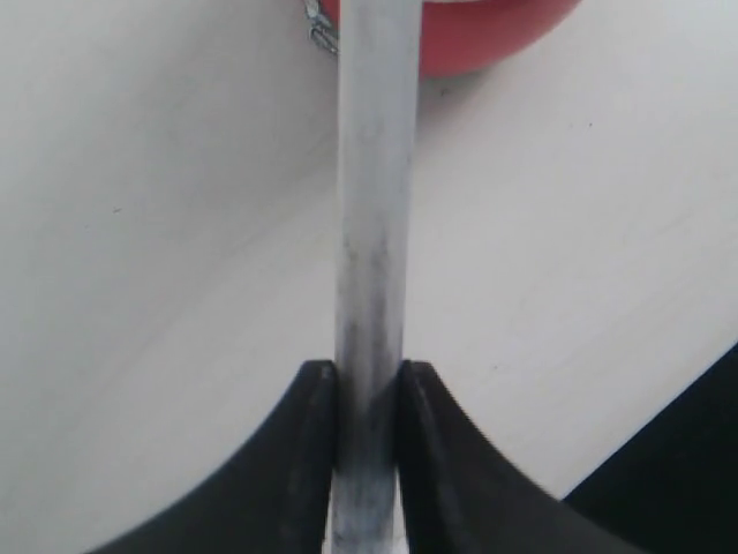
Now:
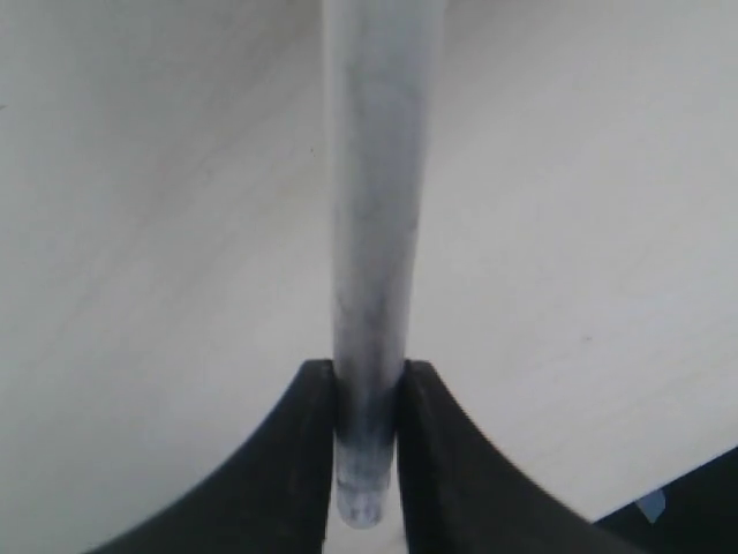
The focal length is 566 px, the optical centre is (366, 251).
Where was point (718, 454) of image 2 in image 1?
[597, 461]
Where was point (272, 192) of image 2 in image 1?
[291, 266]
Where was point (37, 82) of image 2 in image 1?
[153, 198]
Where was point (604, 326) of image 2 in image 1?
[505, 358]
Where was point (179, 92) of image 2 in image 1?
[241, 205]
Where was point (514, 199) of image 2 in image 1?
[441, 270]
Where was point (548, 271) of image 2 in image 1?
[465, 319]
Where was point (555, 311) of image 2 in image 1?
[472, 347]
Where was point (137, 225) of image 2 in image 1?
[198, 289]
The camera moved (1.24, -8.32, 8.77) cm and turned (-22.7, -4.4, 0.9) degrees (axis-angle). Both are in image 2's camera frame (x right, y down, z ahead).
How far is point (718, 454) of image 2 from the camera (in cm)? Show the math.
In image 1: (597, 461)
Lens distortion: small
With the camera's turn undone = (597, 461) rotated by (22.7, 4.4, -0.9) degrees = (635, 227)
Disparity in y = 227 - 454 = -227 px
Pixels from centre = 227 - 251 = -24 px
Depth = (focal length * move down - pixels from centre * move ahead) / disparity = (566 * (-8.32) - (-24) * 8.77) / (-227) = (-4709.12 - (-210.48)) / (-227) = -4498.64 / (-227) = 19.8 cm
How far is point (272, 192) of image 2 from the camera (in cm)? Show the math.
In image 1: (291, 266)
Lens distortion: small
With the camera's turn undone = (291, 266) rotated by (22.7, 4.4, -0.9) degrees = (330, 33)
Disparity in y = 33 - 192 = -159 px
Pixels from centre = 33 - 251 = -218 px
Depth = (focal length * move down - pixels from centre * move ahead) / disparity = (566 * (-8.32) - (-218) * 8.77) / (-159) = (-4709.12 - (-1911.86)) / (-159) = -2797.26 / (-159) = 17.6 cm
